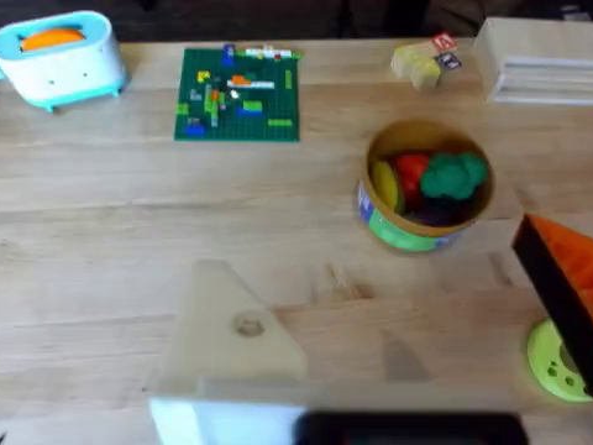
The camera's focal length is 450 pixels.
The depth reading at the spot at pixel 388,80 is 68.9 centimetres.
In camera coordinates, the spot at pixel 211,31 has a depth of 189.7 centimetres.
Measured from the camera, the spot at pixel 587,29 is 69.2 centimetres away.
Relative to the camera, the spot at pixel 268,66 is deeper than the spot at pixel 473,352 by 19.7 centimetres.
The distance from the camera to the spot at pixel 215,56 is 69.2 centimetres.
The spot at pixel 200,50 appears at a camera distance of 69.8 centimetres.
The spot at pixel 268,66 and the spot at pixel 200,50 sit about 10.9 centimetres from each other.
